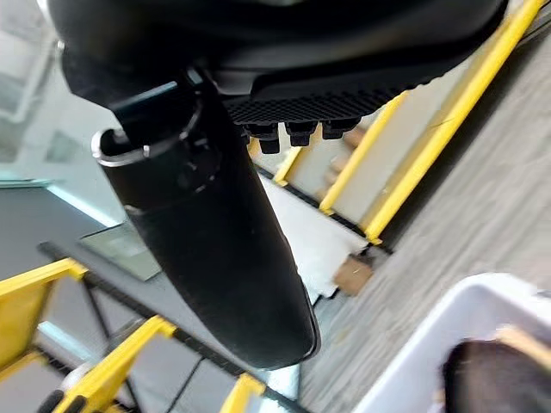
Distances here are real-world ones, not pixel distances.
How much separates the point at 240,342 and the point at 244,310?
15mm

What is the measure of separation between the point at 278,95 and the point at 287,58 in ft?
0.038

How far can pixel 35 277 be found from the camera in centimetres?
76.1

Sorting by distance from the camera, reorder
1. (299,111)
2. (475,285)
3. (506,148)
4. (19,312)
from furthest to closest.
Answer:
(506,148) → (19,312) → (475,285) → (299,111)

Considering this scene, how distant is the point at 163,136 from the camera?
0.062 m

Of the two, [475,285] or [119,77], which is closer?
[119,77]

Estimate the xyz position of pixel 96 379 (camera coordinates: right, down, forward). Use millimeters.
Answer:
(-459, 433, 681)

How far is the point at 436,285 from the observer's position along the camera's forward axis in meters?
1.087

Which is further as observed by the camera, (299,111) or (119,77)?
(299,111)

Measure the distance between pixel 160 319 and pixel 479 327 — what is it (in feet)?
2.948

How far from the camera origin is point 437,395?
0.377 meters

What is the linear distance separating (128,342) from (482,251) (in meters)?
1.251

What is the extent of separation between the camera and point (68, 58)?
5.3 centimetres

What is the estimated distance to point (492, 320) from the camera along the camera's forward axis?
0.324 meters

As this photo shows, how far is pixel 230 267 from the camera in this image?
79 mm

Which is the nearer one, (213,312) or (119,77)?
(119,77)

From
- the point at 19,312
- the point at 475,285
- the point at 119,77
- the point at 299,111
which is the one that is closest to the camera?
the point at 119,77

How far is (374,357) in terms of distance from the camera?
120.6 cm

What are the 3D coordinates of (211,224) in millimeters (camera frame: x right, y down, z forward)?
(-17, 3, 72)

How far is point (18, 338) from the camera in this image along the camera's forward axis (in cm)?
81.9

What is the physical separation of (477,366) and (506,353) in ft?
0.111

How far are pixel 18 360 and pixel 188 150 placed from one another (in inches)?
50.32

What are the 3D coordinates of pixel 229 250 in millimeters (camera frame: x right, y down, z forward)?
(-13, 11, 76)
